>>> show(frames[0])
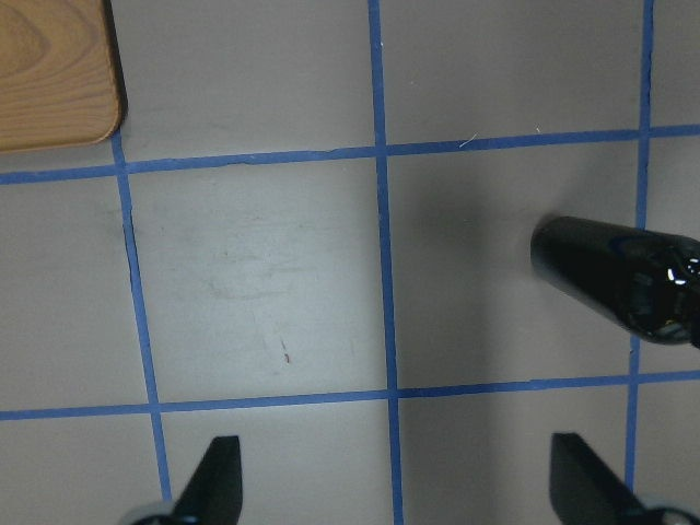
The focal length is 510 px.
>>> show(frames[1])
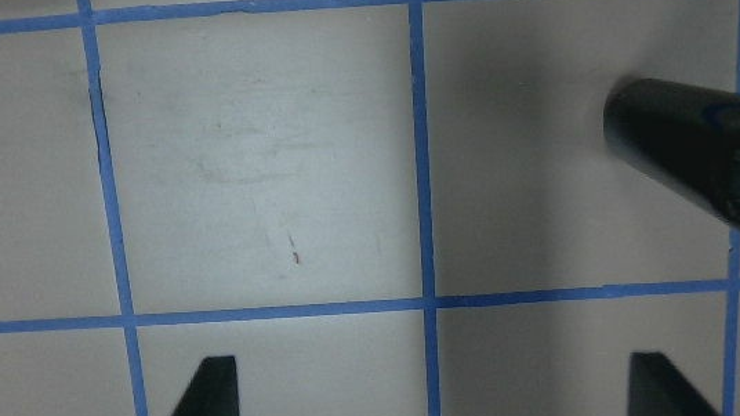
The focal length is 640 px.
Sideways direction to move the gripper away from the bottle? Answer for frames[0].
left
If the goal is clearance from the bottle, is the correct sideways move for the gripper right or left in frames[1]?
left
